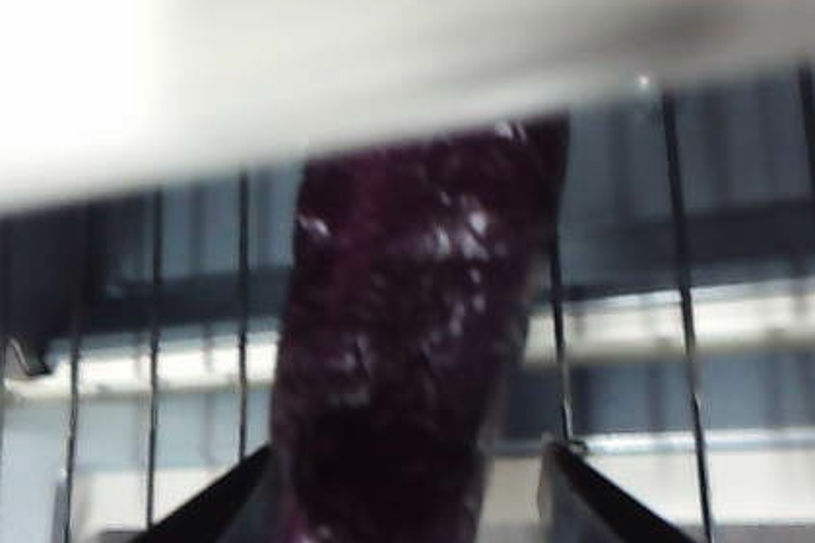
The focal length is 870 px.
- Let me know the depth of the untouched eggplant seen at (422, 237).
(1) 22.9 centimetres
(2) 82.9 centimetres
(3) 12.0 centimetres
(4) 43.5 centimetres
- (3) 12.0 centimetres
- Please state the horizontal and vertical adjustment that aligns the gripper's axis with the untouched eggplant seen at (422, 237).
(1) 0.1 centimetres to the right; 3.7 centimetres down
(2) 0.1 centimetres to the right; 3.7 centimetres up
- (2) 0.1 centimetres to the right; 3.7 centimetres up
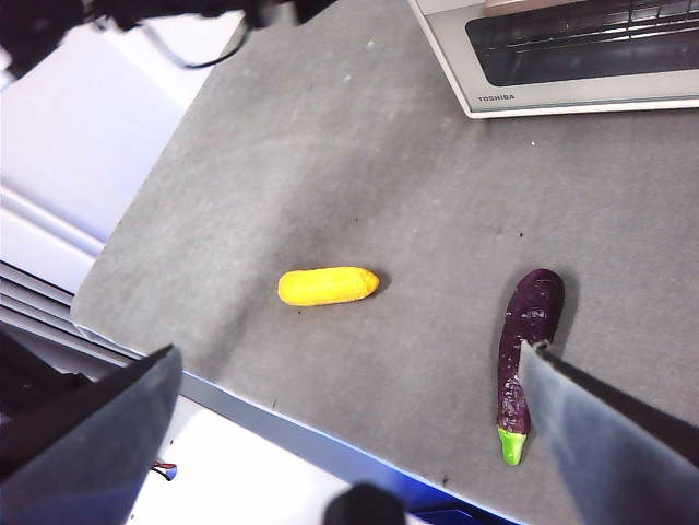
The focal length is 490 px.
- Let me know the depth of the eggplant seen at (535, 306).
(1) 43.5 centimetres
(2) 77.5 centimetres
- (1) 43.5 centimetres
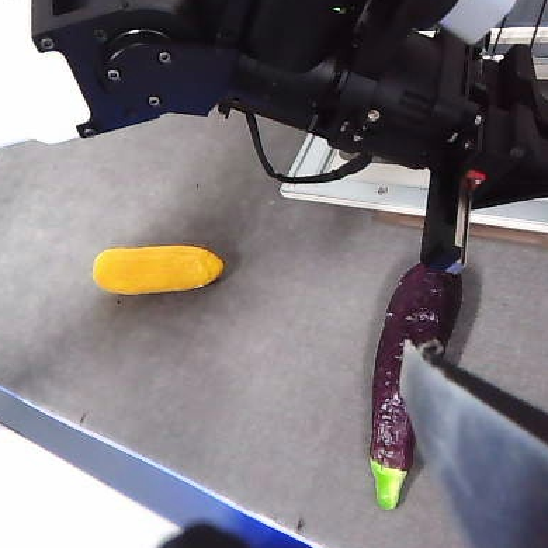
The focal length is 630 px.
- Let me know the depth of the eggplant seen at (425, 307).
(1) 43.3 centimetres
(2) 20.8 centimetres
(3) 9.9 centimetres
(4) 4.8 centimetres
- (1) 43.3 centimetres
